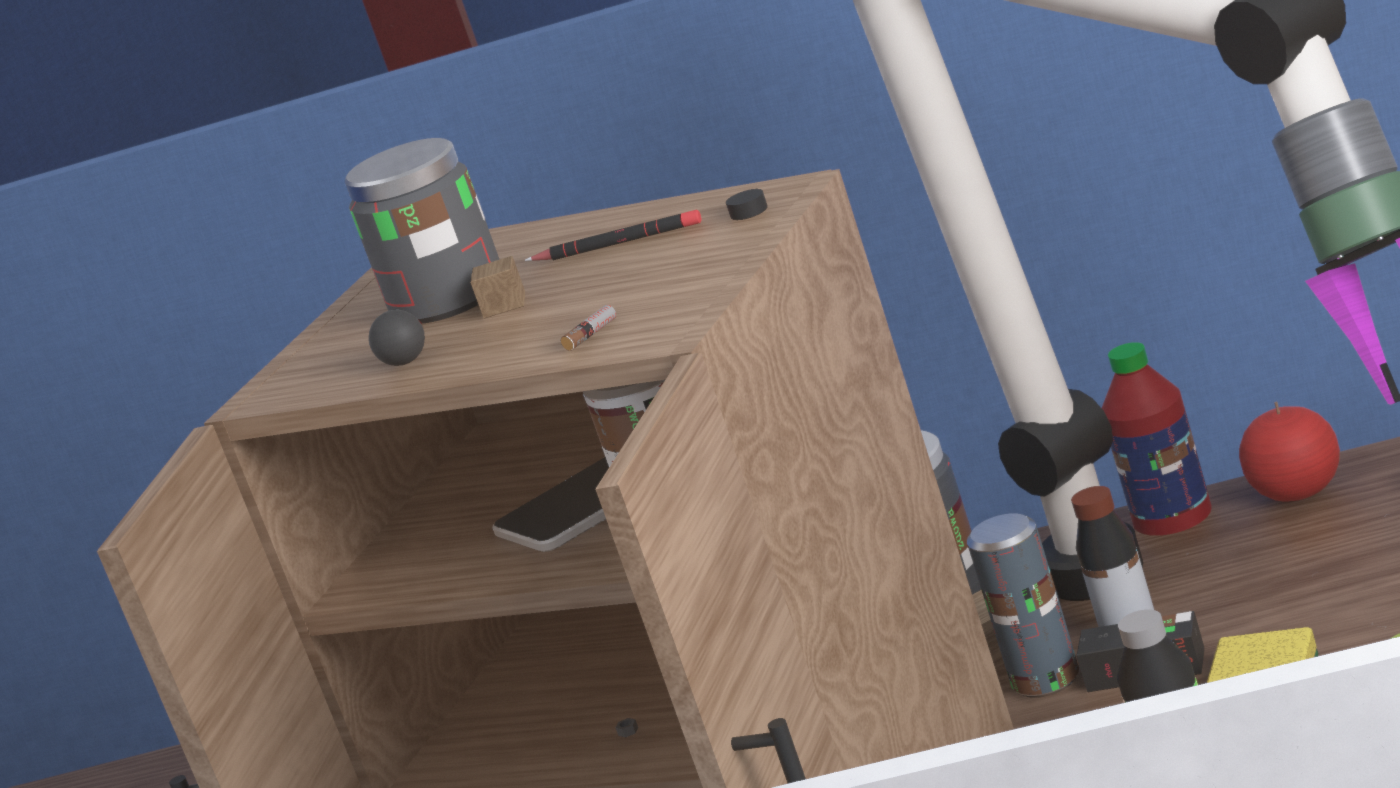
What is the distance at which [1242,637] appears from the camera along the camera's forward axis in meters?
2.13

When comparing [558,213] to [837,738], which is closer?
[837,738]

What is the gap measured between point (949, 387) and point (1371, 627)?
2.297 feet

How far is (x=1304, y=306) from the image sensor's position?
2.70 meters

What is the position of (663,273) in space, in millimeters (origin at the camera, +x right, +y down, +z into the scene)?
(-24, -78, 1890)

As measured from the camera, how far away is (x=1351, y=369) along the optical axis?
272.4cm

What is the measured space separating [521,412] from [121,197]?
737mm

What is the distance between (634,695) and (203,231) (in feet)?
2.98

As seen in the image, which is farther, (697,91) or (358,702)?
(697,91)

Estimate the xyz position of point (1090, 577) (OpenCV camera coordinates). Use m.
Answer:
(0.293, 0.138, 2.182)

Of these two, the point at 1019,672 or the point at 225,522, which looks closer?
the point at 225,522

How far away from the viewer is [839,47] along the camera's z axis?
2.63 meters

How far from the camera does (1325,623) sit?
215.7 cm

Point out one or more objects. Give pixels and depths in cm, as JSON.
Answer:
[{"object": "nut", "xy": [626, 727], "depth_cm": 197.3}, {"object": "pen", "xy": [619, 236], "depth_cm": 196.9}]

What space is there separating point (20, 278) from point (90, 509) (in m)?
0.25

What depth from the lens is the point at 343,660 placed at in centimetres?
198.4

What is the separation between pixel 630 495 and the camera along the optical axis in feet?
5.26

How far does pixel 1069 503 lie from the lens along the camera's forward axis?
2287 millimetres
